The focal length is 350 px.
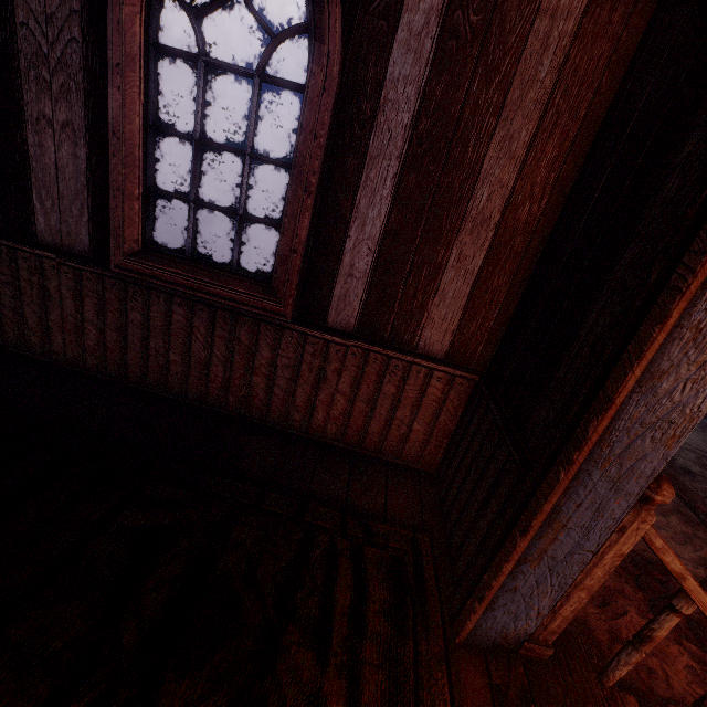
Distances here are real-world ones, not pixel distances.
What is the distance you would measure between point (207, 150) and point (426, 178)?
484cm

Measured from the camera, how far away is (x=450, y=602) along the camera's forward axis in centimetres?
177

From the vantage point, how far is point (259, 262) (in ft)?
31.9

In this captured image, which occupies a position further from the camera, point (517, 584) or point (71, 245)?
point (71, 245)

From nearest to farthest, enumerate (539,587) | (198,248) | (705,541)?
(539,587)
(705,541)
(198,248)

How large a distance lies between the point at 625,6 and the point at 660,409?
6.01 ft

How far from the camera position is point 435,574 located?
1.87 meters

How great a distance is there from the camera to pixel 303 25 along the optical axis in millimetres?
1750

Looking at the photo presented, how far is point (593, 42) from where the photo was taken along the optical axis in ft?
5.42

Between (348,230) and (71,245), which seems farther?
(71,245)

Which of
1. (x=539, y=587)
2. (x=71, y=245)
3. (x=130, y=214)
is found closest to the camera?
(x=539, y=587)

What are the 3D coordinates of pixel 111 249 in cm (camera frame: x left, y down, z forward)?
(152, -65, 221)

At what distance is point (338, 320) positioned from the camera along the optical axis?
231cm

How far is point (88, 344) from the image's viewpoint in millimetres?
2543

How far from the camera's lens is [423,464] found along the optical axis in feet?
8.57

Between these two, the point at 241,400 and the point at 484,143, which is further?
the point at 241,400

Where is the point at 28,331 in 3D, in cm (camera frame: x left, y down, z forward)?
(236, -16, 256)

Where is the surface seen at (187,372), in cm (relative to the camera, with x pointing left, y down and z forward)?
(120, 14, 254)

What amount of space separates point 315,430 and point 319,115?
1958 millimetres

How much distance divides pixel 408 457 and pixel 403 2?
2.61 metres

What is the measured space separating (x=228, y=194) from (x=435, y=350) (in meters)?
25.4

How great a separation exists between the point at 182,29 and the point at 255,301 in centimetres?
424

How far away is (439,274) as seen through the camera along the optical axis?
213cm
